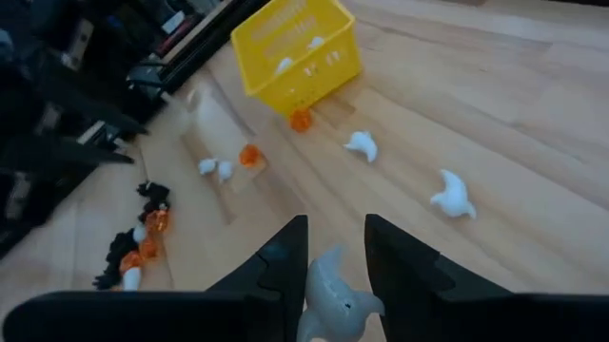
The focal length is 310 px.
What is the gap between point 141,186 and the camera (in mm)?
382

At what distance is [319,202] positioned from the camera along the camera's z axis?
0.804 feet

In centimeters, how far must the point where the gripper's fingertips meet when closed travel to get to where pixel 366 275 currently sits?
10.2

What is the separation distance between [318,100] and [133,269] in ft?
0.811

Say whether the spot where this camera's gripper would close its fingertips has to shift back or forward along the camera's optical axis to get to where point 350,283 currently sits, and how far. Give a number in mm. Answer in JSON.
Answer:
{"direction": "forward", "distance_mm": 89}

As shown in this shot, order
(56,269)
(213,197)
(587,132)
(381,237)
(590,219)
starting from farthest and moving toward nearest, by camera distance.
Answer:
(56,269) → (213,197) → (587,132) → (590,219) → (381,237)

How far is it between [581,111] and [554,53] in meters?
0.055

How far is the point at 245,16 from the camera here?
51.1cm

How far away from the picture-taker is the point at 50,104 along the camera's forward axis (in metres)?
0.241

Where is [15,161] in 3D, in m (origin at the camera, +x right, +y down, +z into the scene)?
(-0.212, -0.008, 0.222)

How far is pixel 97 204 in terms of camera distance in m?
0.442

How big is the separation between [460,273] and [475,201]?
0.141 meters

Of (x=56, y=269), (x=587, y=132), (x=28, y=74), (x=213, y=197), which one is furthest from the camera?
(x=56, y=269)

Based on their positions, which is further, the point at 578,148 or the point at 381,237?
the point at 578,148

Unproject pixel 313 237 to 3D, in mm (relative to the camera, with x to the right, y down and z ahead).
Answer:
(4, 48, 231)

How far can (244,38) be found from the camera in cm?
36.9

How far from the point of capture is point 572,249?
15.1 centimetres

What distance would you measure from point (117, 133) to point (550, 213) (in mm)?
544

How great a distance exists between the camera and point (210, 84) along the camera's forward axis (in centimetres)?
46.1

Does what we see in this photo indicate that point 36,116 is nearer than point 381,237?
No

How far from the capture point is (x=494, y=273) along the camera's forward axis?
6.39 inches

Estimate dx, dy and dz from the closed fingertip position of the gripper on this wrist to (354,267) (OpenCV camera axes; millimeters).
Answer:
(20, 44, 93)

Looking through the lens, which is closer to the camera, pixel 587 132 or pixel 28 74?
pixel 587 132

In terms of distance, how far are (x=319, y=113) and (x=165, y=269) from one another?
0.211 m

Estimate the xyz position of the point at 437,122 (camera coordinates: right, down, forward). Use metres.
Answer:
(0.096, -0.037, 0.230)

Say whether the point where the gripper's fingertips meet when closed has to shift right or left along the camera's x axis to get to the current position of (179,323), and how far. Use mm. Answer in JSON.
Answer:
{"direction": "left", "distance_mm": 26}

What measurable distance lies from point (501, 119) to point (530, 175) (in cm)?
4.6
